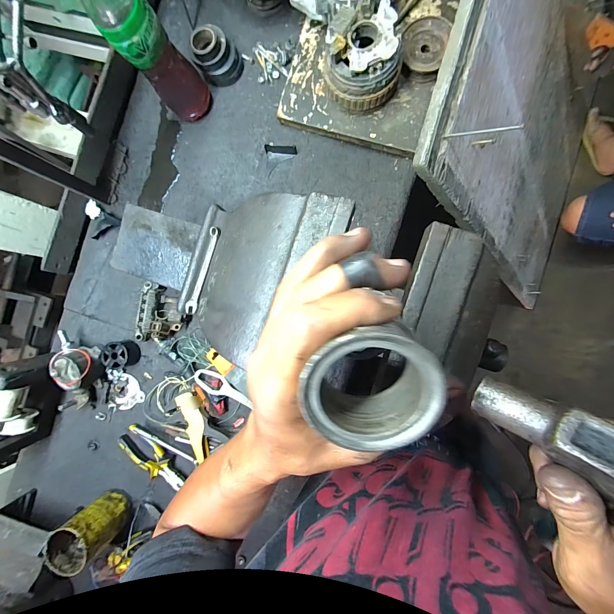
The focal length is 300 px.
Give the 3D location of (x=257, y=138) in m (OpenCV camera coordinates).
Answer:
(-0.096, -0.325, 0.586)

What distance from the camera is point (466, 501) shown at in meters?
0.301

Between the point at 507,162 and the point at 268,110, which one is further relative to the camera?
the point at 507,162

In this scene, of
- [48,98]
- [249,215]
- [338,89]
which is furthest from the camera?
[338,89]

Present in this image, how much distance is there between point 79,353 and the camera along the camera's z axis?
1.848 feet

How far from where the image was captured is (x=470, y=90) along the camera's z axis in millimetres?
468

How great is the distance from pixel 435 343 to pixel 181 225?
36.8 centimetres

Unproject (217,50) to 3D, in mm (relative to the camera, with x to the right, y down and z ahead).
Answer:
(-161, -461, 547)

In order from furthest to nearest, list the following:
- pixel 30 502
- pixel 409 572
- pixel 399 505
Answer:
pixel 30 502
pixel 399 505
pixel 409 572

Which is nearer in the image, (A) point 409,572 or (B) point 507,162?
(A) point 409,572

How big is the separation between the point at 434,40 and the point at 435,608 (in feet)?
2.357

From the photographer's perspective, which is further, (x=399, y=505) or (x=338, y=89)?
(x=338, y=89)

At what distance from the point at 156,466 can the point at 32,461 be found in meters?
0.279

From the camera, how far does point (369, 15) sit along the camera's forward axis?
44.8cm

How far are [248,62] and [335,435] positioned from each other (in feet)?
2.307

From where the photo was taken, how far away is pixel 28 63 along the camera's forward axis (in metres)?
1.100

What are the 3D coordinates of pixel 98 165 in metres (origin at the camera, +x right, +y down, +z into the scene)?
(-0.412, -0.280, 0.601)

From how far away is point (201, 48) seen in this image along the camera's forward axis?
549mm

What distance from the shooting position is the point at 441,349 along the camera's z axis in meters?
0.279

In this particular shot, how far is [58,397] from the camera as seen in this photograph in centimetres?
60.5

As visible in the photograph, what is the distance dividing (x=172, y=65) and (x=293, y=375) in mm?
590

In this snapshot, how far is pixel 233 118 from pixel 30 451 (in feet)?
2.561

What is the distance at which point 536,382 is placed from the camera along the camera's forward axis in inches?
51.29
